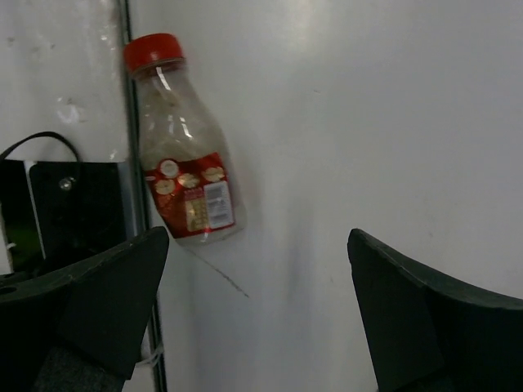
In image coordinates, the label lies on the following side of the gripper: left.
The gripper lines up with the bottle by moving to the left.
